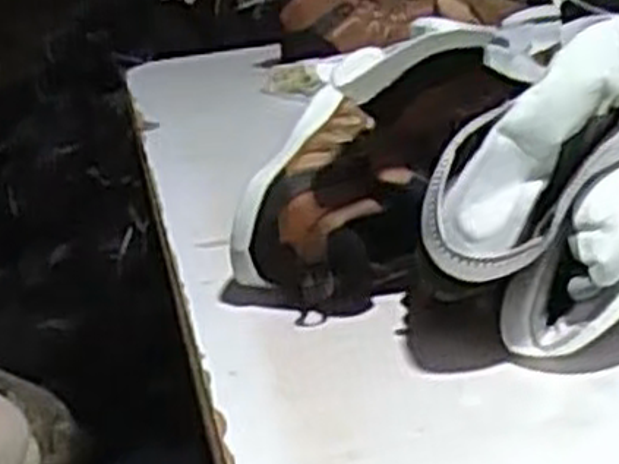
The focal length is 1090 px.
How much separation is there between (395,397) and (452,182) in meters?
0.15

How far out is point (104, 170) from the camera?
97.61 inches

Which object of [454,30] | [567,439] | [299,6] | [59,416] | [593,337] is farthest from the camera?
[59,416]

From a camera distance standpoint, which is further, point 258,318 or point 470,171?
point 258,318

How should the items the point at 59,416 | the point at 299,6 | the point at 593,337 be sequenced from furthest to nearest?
1. the point at 59,416
2. the point at 299,6
3. the point at 593,337

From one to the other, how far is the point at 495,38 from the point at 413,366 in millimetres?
280

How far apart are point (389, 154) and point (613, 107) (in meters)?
0.18

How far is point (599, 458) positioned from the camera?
2.044 feet

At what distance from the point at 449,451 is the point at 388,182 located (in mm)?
253

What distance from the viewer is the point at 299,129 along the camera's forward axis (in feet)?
2.99

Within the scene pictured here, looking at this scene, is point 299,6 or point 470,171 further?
point 299,6

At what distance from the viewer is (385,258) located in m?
0.84

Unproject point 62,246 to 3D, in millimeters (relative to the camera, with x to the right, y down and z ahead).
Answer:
(-568, 32, 2548)

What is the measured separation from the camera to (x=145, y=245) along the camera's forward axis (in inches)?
95.05

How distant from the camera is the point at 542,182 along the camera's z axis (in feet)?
2.45

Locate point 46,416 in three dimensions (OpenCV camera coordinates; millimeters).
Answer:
(-474, 331, 2022)

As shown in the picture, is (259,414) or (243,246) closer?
(259,414)

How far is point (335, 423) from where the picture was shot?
701 mm

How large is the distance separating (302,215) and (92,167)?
68.93 inches

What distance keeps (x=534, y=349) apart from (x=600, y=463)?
0.13 metres

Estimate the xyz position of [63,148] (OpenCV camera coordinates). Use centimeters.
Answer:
(-59.5, -20.4, 266.7)

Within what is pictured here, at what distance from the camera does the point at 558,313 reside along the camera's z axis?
757 millimetres

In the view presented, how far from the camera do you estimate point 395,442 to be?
0.67m
